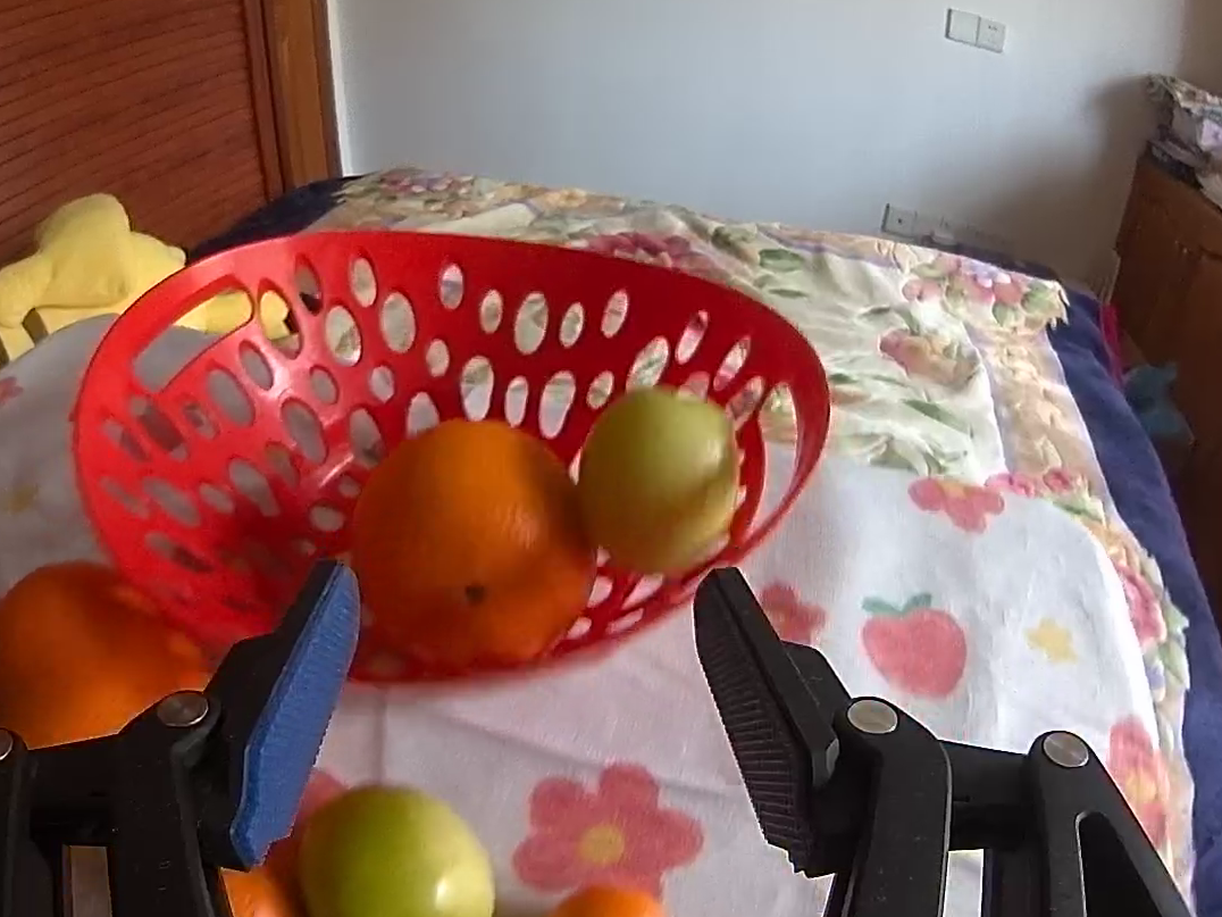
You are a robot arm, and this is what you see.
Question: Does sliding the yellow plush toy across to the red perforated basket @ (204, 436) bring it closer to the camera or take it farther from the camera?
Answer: Closer

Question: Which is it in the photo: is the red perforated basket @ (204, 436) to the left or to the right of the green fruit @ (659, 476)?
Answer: Left

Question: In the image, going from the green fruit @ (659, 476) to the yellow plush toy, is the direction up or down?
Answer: Up

